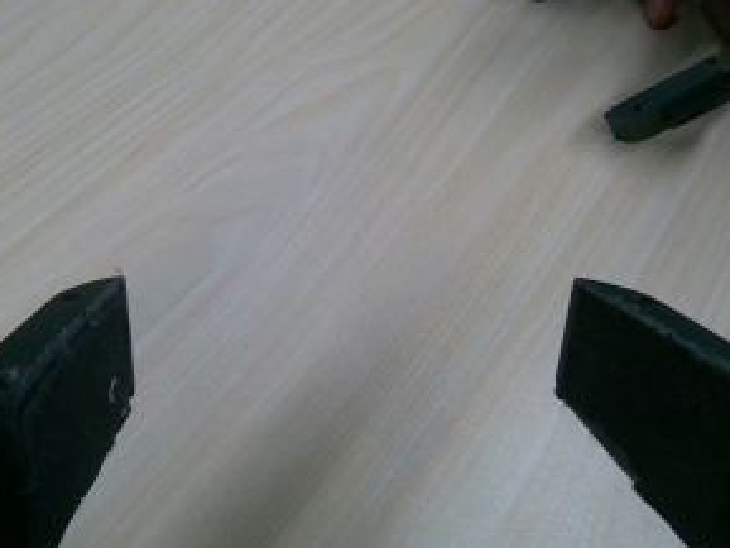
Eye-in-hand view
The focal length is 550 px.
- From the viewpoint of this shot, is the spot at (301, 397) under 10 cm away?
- No
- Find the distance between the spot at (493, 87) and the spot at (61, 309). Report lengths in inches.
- 8.9 in
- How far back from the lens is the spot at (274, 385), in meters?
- 0.178 m
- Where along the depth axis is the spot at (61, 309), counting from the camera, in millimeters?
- 77 mm
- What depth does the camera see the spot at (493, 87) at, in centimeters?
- 25.8 cm
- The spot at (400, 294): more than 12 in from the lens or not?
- No
